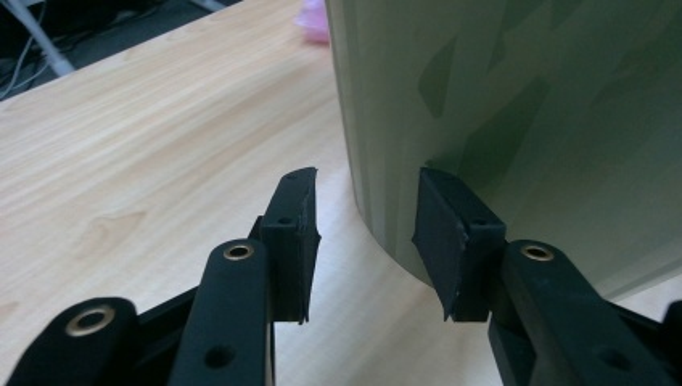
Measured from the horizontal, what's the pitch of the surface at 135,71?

0°

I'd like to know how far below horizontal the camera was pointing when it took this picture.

51°

